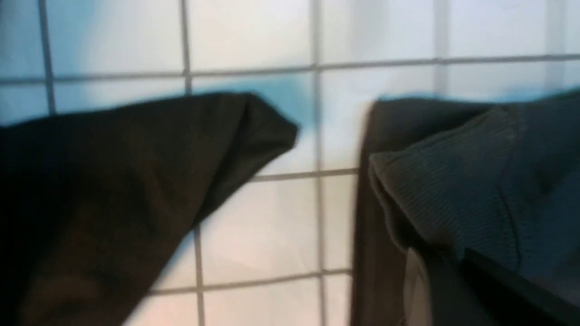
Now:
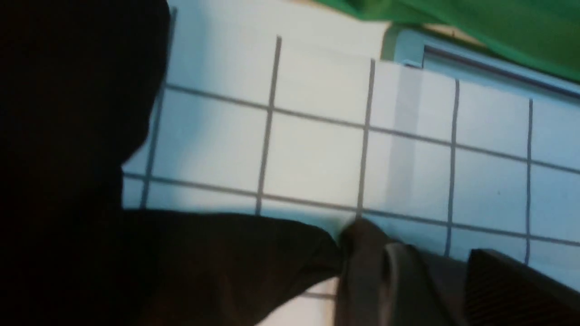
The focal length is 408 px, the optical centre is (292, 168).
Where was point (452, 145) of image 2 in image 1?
out of view
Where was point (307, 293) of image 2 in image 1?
[269, 178]
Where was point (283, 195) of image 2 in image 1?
[216, 68]
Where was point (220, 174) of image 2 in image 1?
[134, 59]
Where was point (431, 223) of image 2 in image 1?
[416, 67]
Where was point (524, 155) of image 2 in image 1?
out of view
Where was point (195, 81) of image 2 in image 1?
out of view
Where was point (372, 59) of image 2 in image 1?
out of view
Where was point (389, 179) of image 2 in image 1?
[351, 21]
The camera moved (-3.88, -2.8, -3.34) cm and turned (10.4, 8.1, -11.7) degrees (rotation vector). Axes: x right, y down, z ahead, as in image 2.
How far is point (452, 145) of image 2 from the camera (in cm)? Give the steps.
In image 1: out of view, so can't triangulate
Depth by eye: about 20.5 cm
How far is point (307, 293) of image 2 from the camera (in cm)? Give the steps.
In image 1: (269, 178)
Lens distortion: small
With the camera's turn undone = (269, 178) rotated by (-10.4, -8.1, 11.7) degrees = (200, 243)
Shift in x = 200 - 307 = -107 px
Pixels from centre = 200 - 292 = -92 px
Depth = (focal length * move right - pixels from centre * move ahead) / shift = (408 * (-3.88) - (-92) * (-3.34)) / (-107) = (-1583.04 - 307.28) / (-107) = -1890.32 / (-107) = 17.7 cm
